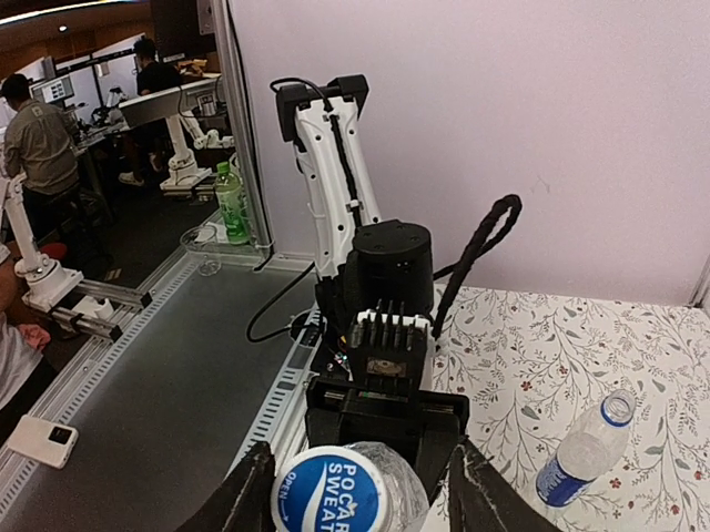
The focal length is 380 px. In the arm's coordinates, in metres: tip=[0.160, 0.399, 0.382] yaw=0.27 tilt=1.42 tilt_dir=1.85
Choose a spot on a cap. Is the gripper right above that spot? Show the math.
Cap: at (328, 488)
Where the gripper would land: (361, 456)
Error right in the picture ≈ -0.008 m
Error up in the picture ≈ -0.012 m
Picture right, in the arm's axes = (cos(yaw), sin(yaw)) = (cos(0.27), sin(0.27)) = (0.964, 0.267)
Picture up, in the arm's axes = (-sin(yaw), cos(yaw)) = (-0.267, 0.964)
Move = error right × picture right + error up × picture up = -0.008 × (0.964, 0.267) + (-0.012) × (-0.267, 0.964) = (-0.005, -0.014) m
Target = tip + move = (0.160, 0.399) + (-0.005, -0.014) = (0.155, 0.385) m
Length of the move = √((-0.005)² + (-0.014)²) = 0.015 m
Lined up (within 0.02 m)? 0.015 < 0.02, so yes
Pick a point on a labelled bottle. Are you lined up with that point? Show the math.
Labelled bottle: at (592, 448)
Where the gripper would land: (361, 456)
Error right in the picture ≈ 0.185 m
Error up in the picture ≈ 0.069 m
Picture right, in the arm's axes = (cos(yaw), sin(yaw)) = (cos(0.27), sin(0.27)) = (0.964, 0.267)
Picture up, in the arm's axes = (-sin(yaw), cos(yaw)) = (-0.267, 0.964)
Move = error right × picture right + error up × picture up = 0.185 × (0.964, 0.267) + 0.069 × (-0.267, 0.964) = (0.160, 0.116) m
Target = tip + move = (0.160, 0.399) + (0.160, 0.116) = (0.320, 0.515) m
Length of the move = √(0.160² + 0.116²) = 0.198 m
Lined up (within 0.02 m)? 0.198 ≥ 0.02, so no
